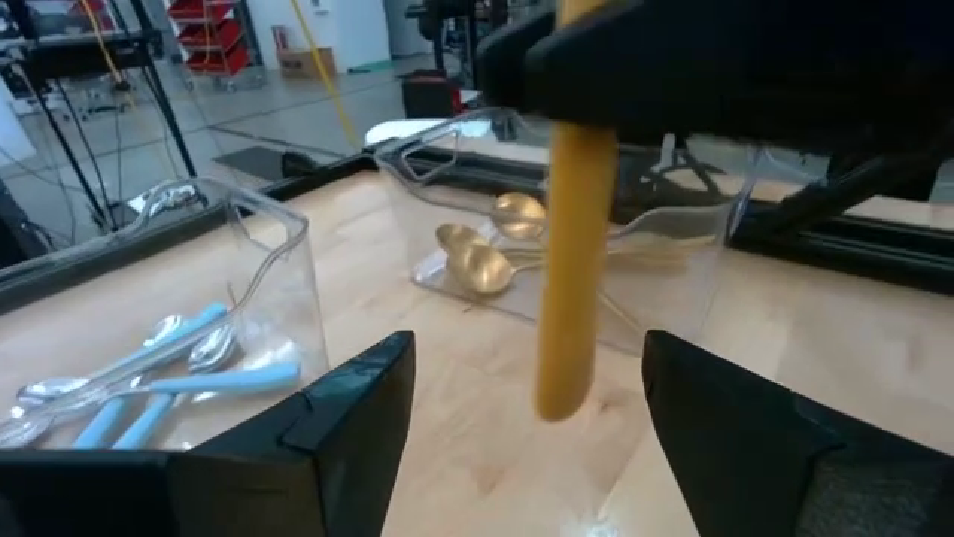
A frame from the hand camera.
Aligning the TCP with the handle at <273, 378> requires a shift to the left.
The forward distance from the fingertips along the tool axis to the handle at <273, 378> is 7 in.
